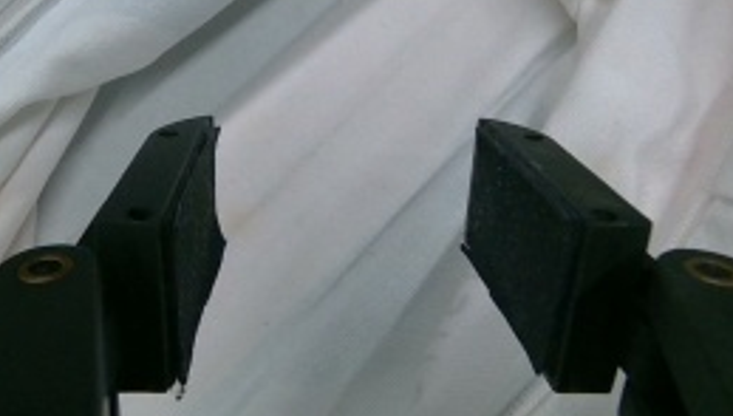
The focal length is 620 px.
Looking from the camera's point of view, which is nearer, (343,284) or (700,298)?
(700,298)

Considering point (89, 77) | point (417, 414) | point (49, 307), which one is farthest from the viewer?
point (89, 77)

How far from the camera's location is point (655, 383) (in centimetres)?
8.0

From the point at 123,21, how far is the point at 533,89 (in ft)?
0.409

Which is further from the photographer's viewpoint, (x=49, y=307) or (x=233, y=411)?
(x=233, y=411)

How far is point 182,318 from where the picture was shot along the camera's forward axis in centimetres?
8.5

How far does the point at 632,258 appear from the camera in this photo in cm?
8.2

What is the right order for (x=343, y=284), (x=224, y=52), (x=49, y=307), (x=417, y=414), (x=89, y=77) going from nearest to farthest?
1. (x=49, y=307)
2. (x=417, y=414)
3. (x=89, y=77)
4. (x=343, y=284)
5. (x=224, y=52)

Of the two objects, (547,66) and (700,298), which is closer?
(700,298)

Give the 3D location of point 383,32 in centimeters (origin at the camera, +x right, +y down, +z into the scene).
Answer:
(0.5, -6.0, 20.9)

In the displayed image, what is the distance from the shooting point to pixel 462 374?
0.471 ft

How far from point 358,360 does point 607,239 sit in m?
0.098

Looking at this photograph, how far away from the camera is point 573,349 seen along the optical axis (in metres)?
0.087

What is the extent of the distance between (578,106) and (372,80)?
68 mm

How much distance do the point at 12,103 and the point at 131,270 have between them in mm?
107

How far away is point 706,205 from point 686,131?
2.3cm

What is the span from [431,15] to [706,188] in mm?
101

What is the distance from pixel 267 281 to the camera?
0.609 feet

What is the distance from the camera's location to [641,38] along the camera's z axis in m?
0.166

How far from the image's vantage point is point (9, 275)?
6.9 centimetres

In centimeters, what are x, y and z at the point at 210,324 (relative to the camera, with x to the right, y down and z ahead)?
(-4.7, 3.5, 18.3)

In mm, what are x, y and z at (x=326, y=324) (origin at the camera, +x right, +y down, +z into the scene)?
(-12, 33, 180)

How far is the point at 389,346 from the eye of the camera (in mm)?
159
